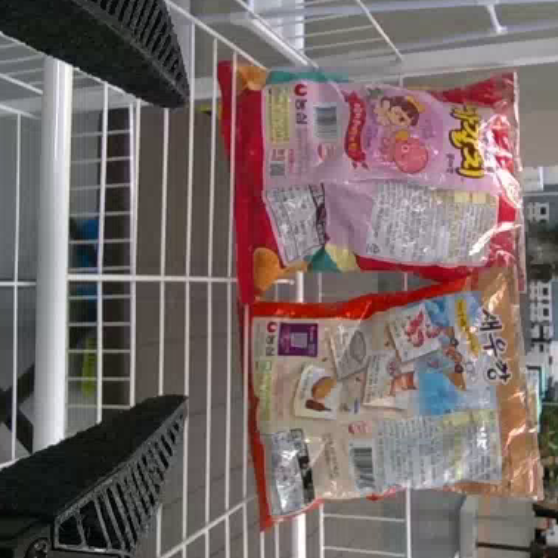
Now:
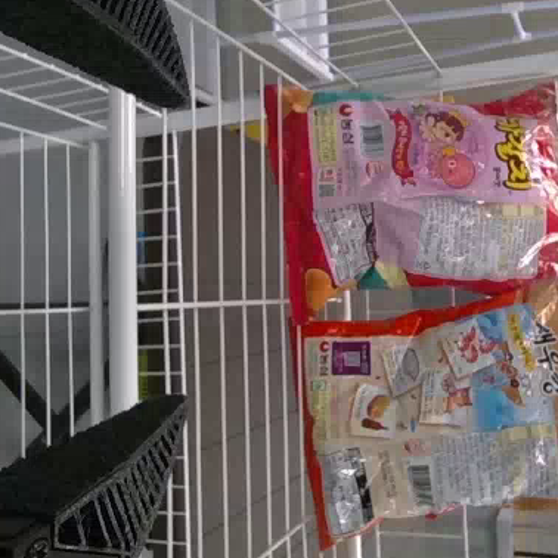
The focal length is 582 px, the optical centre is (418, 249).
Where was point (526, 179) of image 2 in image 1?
[479, 167]
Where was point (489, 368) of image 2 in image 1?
[434, 353]
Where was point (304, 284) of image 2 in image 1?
[252, 263]
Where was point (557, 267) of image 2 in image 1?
[507, 256]
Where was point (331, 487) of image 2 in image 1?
[273, 468]
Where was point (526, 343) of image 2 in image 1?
[472, 329]
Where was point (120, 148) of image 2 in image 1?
[54, 119]
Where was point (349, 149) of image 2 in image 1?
[302, 130]
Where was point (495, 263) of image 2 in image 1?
[445, 249]
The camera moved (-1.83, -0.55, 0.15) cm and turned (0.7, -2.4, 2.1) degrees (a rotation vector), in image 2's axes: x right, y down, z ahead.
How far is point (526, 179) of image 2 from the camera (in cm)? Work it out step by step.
Match in image 1: (479, 167)
Lens distortion: small
With the camera's turn undone = (479, 167) rotated by (-0.7, 2.4, -2.1) degrees = (501, 171)
Shift in x = 501 - 526 = -25 px
Pixels from centre = 501 - 418 = 83 px
Depth = (focal length * move right - pixels from centre * move ahead) / shift = (582 * (-1.83) - 83 * 0.15) / (-25) = (-1065.06 - 12.45) / (-25) = -1077.51 / (-25) = 43.1 cm
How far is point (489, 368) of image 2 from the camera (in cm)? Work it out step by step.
Match in image 1: (434, 353)
Lens distortion: small
With the camera's turn undone = (434, 353) rotated by (-0.7, 2.4, -2.1) degrees = (462, 359)
Shift in x = 462 - 489 = -27 px
Pixels from centre = 462 - 418 = 44 px
Depth = (focal length * move right - pixels from centre * move ahead) / shift = (582 * (-1.83) - 44 * 0.15) / (-27) = (-1065.06 - 6.6) / (-27) = -1071.66 / (-27) = 39.7 cm
